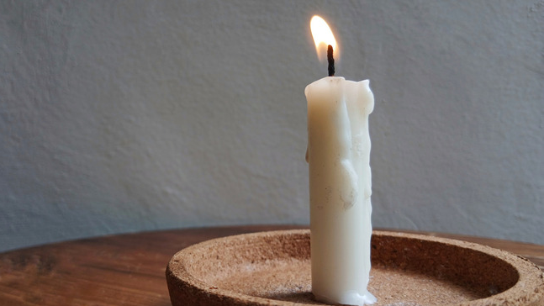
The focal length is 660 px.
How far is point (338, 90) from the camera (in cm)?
22.8
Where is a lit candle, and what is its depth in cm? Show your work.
Pixel: (338, 180)
Edges: (320, 18), (343, 303)
Size in the image = sqrt((343 - 320)**2 + (303 - 18)**2) = 286 px
Physical size ~ 10.0 cm
Distance = focal length * physical size / size in the image = 660 * 10.0 / 286 = 23.1 cm
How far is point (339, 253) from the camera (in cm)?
23.3
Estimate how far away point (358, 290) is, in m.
0.233
